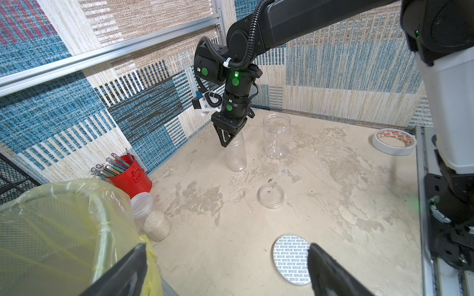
To reach the wide jar at (276, 136), which way would the capped jar at (151, 217) need to slide across the image, right or left?
=> right
Pick the patterned disc at (287, 256) as your reference: is the capped jar at (151, 217) to the left or to the right in the frame?
=> left
to bring the wide jar at (276, 136) to the patterned disc at (287, 256), closer to camera or farther from camera?
=> closer
